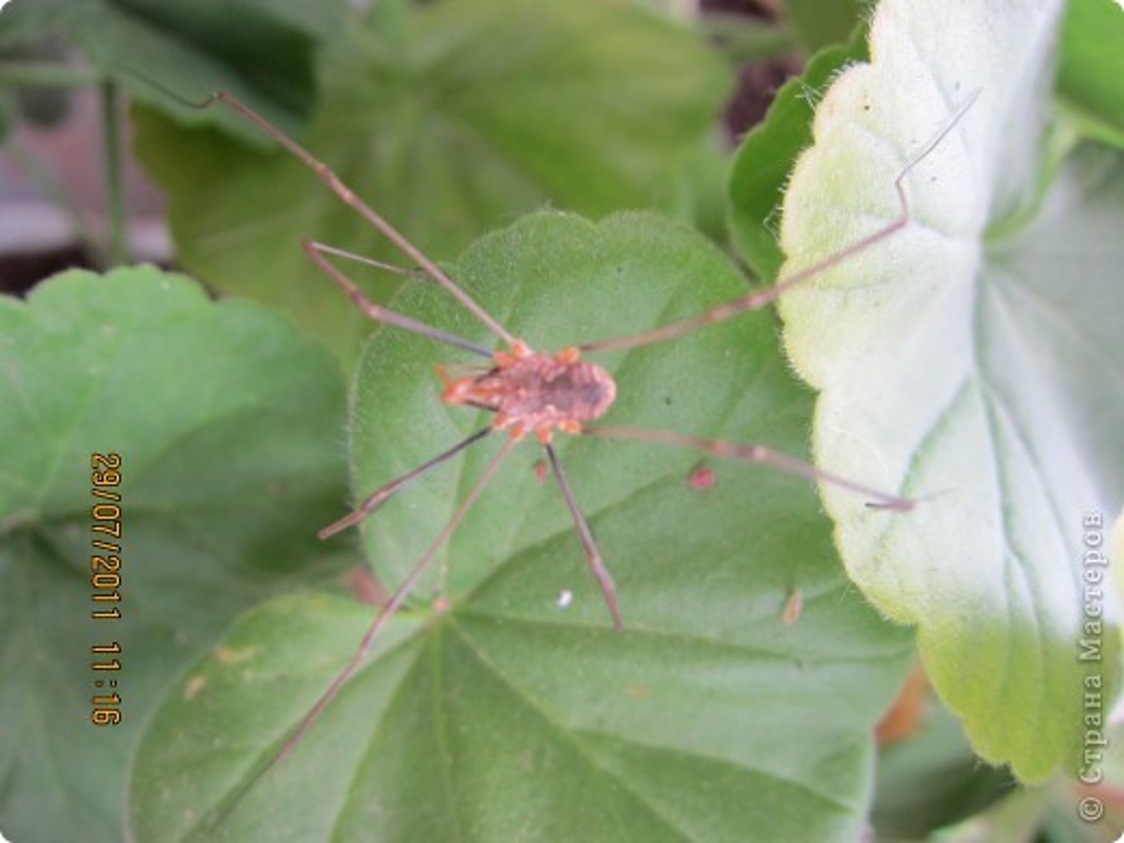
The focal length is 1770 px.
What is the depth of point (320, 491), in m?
0.087
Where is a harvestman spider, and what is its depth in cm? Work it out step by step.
Pixel: (543, 390)
Edges: (323, 532), (906, 221)
Span in pixels = √((906 - 323)² + (532 - 221)²) = 661 px
Actual span ≈ 2.9 cm
Distance from the camera = focal length · actual span / span in pixels = 1770 · 2.9 / 661 = 7.8 cm
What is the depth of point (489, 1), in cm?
11.3
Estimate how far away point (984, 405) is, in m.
0.077
